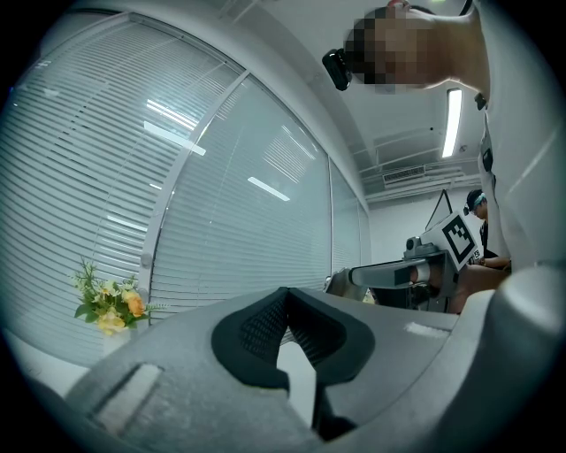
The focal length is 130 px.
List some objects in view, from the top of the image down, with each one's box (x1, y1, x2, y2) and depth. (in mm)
1. window blind: [150, 76, 331, 324]; 562 mm
2. window blind: [330, 163, 361, 272]; 1325 mm

